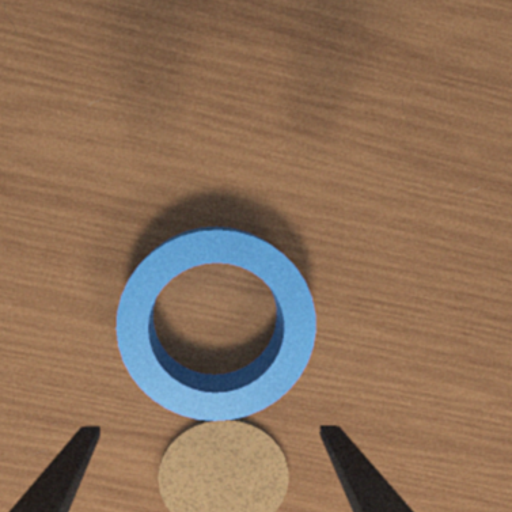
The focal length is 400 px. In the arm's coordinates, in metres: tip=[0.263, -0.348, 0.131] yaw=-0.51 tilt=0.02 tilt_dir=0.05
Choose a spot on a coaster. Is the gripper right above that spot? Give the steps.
Coaster: pixel (223, 476)
Where the gripper would land: (206, 318)
Offset right in the picture ≈ 0.011 m
Offset up in the picture ≈ -0.106 m
Picture right, in the arm's axes = (cos(yaw), sin(yaw)) = (cos(-0.51), sin(-0.51)) = (0.873, -0.488)
Picture up, in the arm's axes = (-sin(yaw), cos(yaw)) = (0.488, 0.873)
Move = offset right × picture right + offset up × picture up = 0.011 × (0.873, -0.488) + (-0.106) × (0.488, 0.873) = (-0.042, -0.098) m
New position = tip + move = (0.263, -0.348) + (-0.042, -0.098) = (0.221, -0.446) m
Length of the move = √((-0.042)² + (-0.098)²) = 0.107 m
Lined up (within 0.02 m)? 0.107 ≥ 0.02, so no
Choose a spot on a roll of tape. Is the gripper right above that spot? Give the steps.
Roll of tape: pixel (223, 387)
Where the gripper would land: (206, 318)
Offset right in the picture ≈ 0.010 m
Offset up in the picture ≈ -0.036 m
Picture right, in the arm's axes = (cos(yaw), sin(yaw)) = (cos(-0.51), sin(-0.51)) = (0.873, -0.488)
Picture up, in the arm's axes = (-sin(yaw), cos(yaw)) = (0.488, 0.873)
Move = offset right × picture right + offset up × picture up = 0.010 × (0.873, -0.488) + (-0.036) × (0.488, 0.873) = (-0.009, -0.036) m
New position = tip + move = (0.263, -0.348) + (-0.009, -0.036) = (0.254, -0.384) m
Length of the move = √((-0.009)² + (-0.036)²) = 0.037 m
Lined up (within 0.02 m)? 0.037 ≥ 0.02, so no
